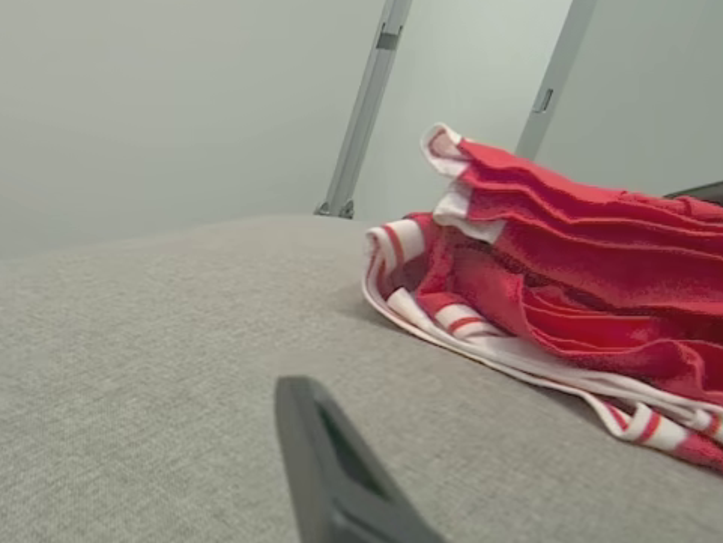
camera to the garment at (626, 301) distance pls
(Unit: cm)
Approximately 30.8 centimetres.
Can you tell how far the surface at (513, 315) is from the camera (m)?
That's 0.315 metres.
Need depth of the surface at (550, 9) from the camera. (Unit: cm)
The surface at (550, 9) sits about 119.5 centimetres away.
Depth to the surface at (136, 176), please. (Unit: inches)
It's about 31.8 inches away.
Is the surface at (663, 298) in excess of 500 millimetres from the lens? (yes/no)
no
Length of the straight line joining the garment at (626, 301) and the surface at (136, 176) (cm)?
61.7 centimetres or so.
